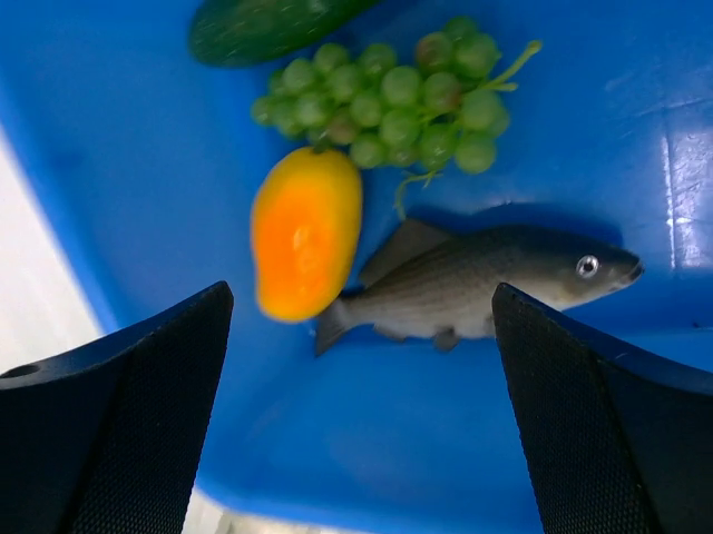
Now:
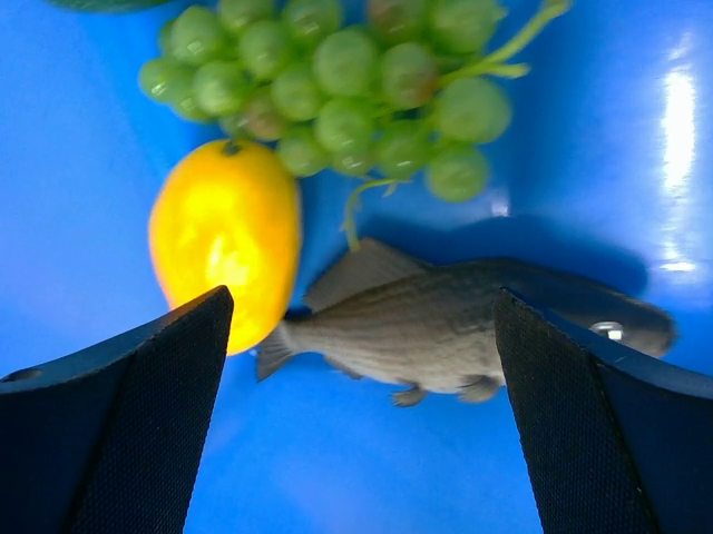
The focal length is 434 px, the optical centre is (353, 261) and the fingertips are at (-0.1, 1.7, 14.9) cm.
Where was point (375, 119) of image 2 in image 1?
[419, 125]
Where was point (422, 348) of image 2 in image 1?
[456, 294]
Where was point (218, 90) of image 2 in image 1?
[313, 109]
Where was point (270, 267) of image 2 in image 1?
[335, 249]
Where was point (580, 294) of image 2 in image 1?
[571, 243]
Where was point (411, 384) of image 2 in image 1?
[447, 328]
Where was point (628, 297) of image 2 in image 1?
[607, 245]
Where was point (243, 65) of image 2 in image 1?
[329, 94]
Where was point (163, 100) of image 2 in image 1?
[268, 122]
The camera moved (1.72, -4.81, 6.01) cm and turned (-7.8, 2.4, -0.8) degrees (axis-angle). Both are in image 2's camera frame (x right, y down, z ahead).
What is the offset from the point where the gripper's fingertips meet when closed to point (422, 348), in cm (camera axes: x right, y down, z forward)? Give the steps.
Same point in image 1: (456, 294)
Lens distortion: small
With the camera's turn undone = (456, 294) rotated by (7.8, -2.4, 0.8) degrees = (437, 236)
Shift in y = 236 - 348 = -112 px
Pixels from centre = 236 - 261 = -25 px
Depth = (focal length * move down - pixels from centre * move ahead) / shift = (434 * (-4.81) - (-25) * 6.01) / (-112) = (-2087.54 - (-150.25)) / (-112) = -1937.29 / (-112) = 17.3 cm
Right of the camera = (x - centre x) * depth / focal length = (422 - 353) * 17.3 / 434 = 2.8 cm
Down from the camera = (y - centre y) * depth / focal length = (348 - 261) * 17.3 / 434 = 3.5 cm
From the fingertips = (right, down, depth) - fingertips = (2.8, 3.5, 17.3) - (-0.1, 1.7, 14.9) = (2.9, 1.8, 2.4) cm
Between the fingers? no
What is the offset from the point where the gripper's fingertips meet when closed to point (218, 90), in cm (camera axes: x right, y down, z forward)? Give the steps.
Same point in image 1: (313, 109)
Lens distortion: small
With the camera's turn undone = (313, 109) rotated by (7.8, -2.4, 0.8) degrees = (294, 37)
Shift in x = 294 - 218 = 76 px
Pixels from centre = 294 - 353 = -59 px
Depth = (focal length * move right - pixels from centre * move ahead) / shift = (434 * 1.72 - (-59) * 6.01) / 76 = (746.48 - (-354.59)) / 76 = 1101.07 / 76 = 14.5 cm
Right of the camera = (x - centre x) * depth / focal length = (218 - 353) * 14.5 / 434 = -4.5 cm
Down from the camera = (y - centre y) * depth / focal length = (90 - 261) * 14.5 / 434 = -5.7 cm
From the fingertips = (right, down, depth) - fingertips = (-4.5, -5.7, 14.5) - (-0.1, 1.7, 14.9) = (-4.4, -7.4, -0.4) cm
Between the fingers? no
